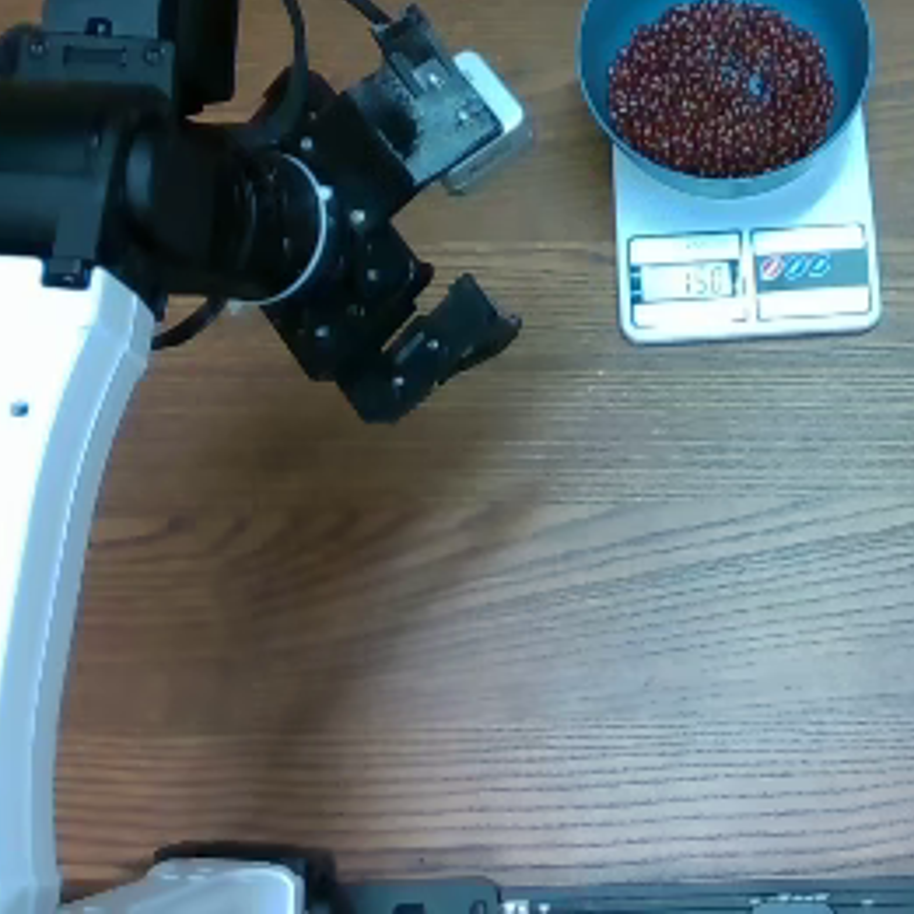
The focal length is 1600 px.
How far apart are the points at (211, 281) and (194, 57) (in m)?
0.078
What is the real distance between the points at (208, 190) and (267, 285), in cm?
8.0
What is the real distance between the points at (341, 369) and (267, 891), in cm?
22.1
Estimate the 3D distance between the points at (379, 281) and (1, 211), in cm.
17.6
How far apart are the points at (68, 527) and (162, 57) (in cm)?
15.4
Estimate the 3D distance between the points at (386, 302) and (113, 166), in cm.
16.4
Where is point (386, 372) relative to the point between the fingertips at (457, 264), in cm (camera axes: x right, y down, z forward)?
-1.4, 4.3, -8.7
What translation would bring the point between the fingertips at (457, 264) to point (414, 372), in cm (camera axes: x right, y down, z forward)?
-0.2, 4.3, -9.3
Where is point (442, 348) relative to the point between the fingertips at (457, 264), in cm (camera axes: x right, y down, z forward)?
1.0, 3.3, -9.8
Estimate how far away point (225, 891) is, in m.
0.617
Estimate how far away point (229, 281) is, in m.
0.562
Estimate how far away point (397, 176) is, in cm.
71.0
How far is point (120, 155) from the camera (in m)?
0.445
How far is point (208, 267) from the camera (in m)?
0.548
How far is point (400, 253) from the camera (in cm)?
59.3
